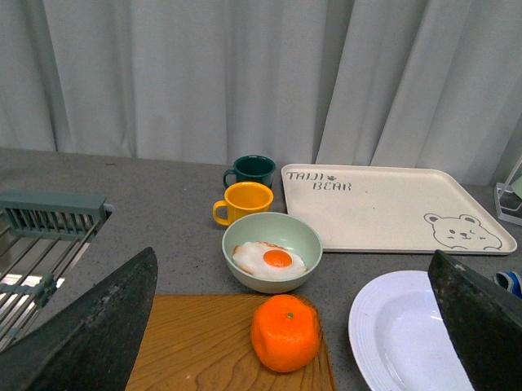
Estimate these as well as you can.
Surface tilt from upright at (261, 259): 85°
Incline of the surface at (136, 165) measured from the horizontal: 0°
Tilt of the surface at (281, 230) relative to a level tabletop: 62°
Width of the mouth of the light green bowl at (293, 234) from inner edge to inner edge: 12.5cm
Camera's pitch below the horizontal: 33°
